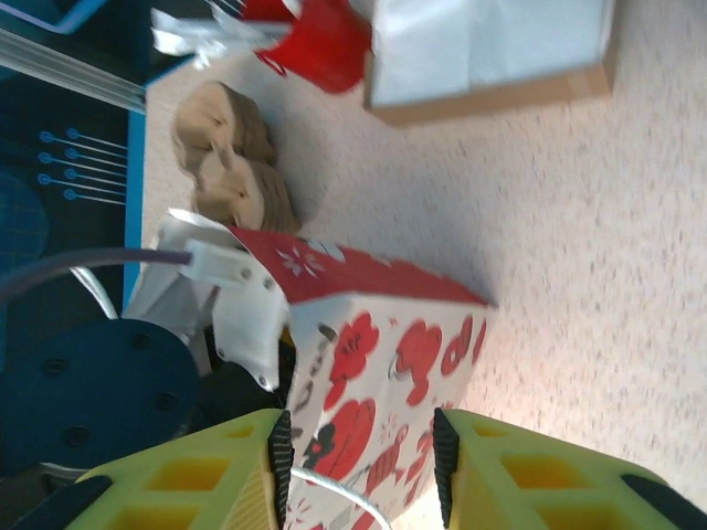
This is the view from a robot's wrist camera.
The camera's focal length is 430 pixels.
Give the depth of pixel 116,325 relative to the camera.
about 6.3 in

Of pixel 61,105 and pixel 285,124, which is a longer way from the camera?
pixel 61,105

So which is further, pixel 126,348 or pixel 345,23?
pixel 345,23

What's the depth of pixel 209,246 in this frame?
about 8.8 in

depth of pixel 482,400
about 15.2 in

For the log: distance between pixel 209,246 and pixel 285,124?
about 15.1 in

